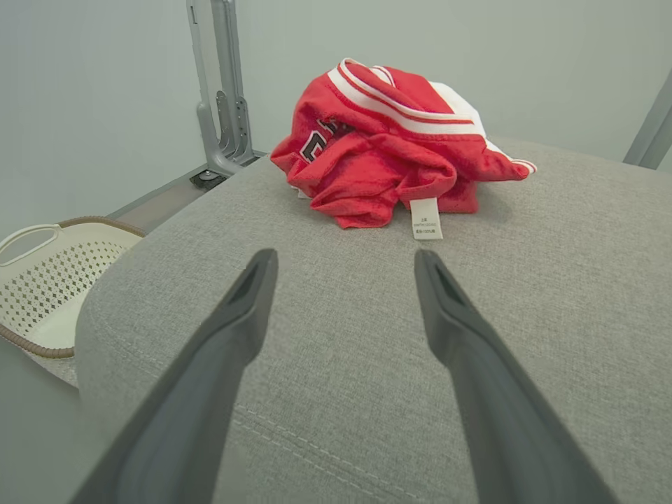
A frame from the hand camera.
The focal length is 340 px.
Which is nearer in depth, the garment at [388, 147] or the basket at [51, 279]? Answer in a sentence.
The garment sits closer.
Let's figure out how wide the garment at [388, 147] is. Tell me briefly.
Around 16.2 cm, I'd say.
